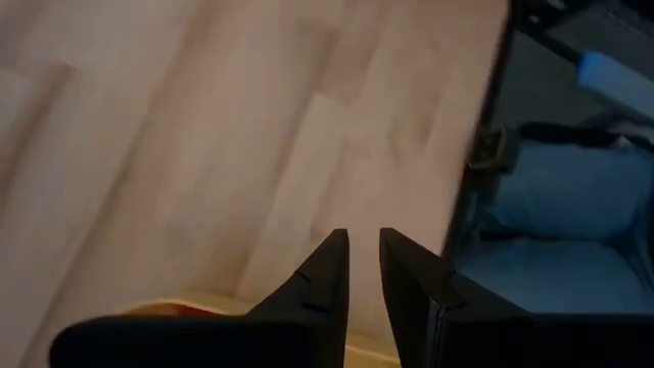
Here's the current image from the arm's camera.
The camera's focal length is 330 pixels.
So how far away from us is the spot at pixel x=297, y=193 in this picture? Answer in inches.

13

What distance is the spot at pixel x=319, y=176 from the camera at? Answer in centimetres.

34

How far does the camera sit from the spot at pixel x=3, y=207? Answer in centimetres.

27

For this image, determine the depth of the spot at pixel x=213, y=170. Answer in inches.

12

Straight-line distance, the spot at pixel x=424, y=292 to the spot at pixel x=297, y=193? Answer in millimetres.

276

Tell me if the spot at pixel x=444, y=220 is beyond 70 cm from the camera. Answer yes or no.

no

